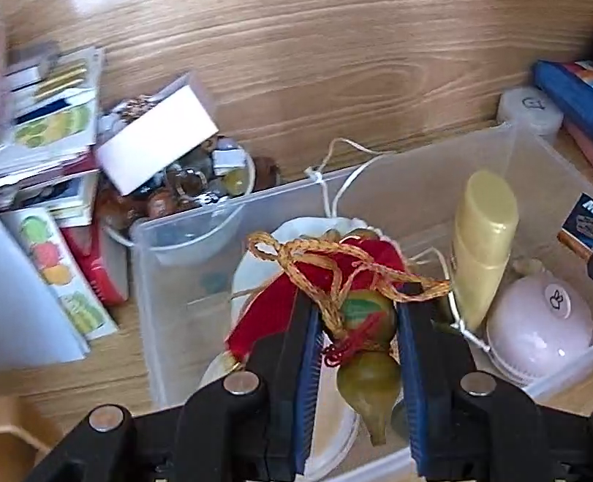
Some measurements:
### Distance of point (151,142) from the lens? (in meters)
I'd say 0.245m.

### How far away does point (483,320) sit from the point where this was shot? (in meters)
I'd say 0.232m.

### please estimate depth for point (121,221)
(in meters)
Around 0.265m.

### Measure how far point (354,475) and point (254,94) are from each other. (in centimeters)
My estimate is 26.4cm.

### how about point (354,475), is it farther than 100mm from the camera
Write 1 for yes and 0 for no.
1

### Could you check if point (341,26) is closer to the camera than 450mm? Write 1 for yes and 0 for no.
1

